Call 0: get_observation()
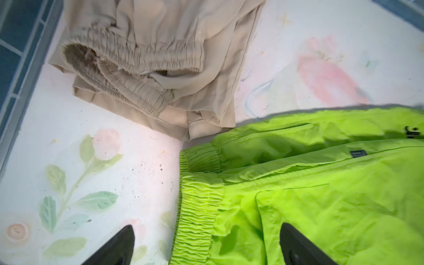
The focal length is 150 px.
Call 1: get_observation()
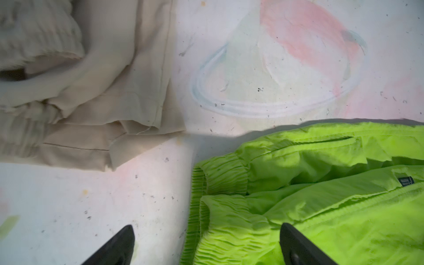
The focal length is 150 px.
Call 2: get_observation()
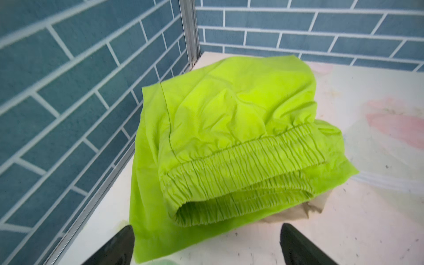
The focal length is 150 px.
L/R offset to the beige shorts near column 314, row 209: right 14.5 cm
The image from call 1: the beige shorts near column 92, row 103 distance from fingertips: 14.2 cm
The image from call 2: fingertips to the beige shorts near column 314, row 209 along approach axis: 7.6 cm
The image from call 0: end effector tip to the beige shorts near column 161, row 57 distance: 18.7 cm
